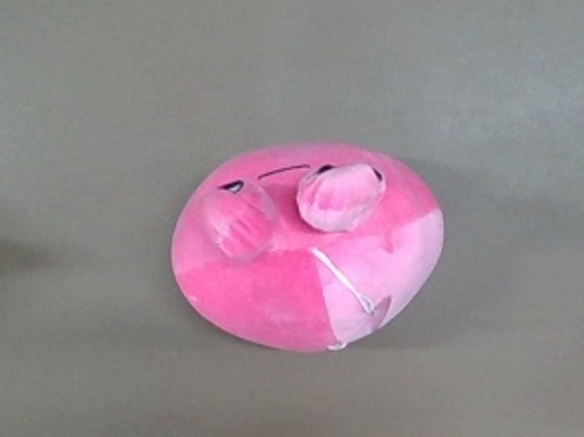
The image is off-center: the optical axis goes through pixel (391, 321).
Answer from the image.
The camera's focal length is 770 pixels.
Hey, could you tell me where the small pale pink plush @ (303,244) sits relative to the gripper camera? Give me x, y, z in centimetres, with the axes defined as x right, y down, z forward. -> (-5.3, -4.8, 47.2)
